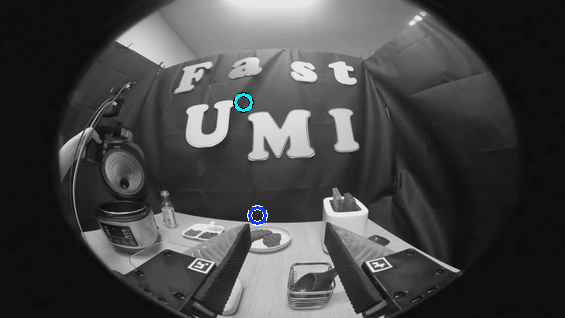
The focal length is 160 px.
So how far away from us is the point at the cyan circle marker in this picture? 81.1 centimetres
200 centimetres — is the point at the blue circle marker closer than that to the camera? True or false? True
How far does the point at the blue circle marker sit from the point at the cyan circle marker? 69.8 centimetres
